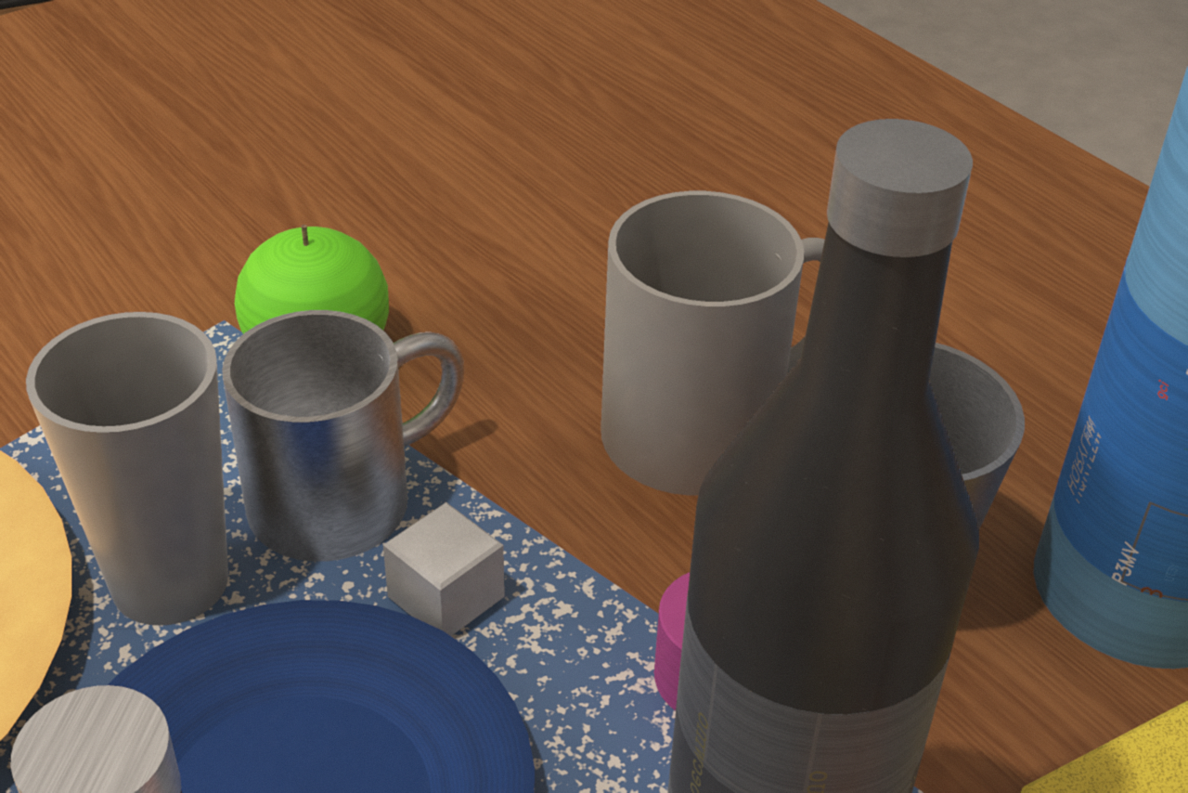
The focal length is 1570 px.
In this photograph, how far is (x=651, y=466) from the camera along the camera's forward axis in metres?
0.69

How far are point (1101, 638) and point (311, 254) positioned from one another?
37.6cm

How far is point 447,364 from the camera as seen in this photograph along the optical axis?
2.215ft

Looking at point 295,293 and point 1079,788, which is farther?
point 295,293

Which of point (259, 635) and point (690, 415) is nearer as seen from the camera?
point (259, 635)

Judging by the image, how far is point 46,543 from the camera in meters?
0.63

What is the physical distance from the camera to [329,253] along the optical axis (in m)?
0.71

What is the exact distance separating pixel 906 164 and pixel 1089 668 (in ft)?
1.14

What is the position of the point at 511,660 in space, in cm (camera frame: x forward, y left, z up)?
(62.0, 3.2, -10.4)

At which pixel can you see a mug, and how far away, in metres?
(691, 347), 0.637 metres

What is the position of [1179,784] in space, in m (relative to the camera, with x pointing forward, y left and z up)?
(0.552, -0.206, -0.136)

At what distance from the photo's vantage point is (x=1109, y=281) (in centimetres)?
81.9

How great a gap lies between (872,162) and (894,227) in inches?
0.60

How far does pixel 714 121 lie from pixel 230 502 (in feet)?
1.30

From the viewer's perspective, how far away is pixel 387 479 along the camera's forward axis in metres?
0.65

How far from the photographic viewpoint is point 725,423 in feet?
2.19

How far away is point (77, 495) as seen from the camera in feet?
1.90

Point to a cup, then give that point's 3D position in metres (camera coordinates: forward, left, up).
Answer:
(144,467), at (0.562, 0.161, -0.025)

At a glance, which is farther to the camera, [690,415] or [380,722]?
[690,415]
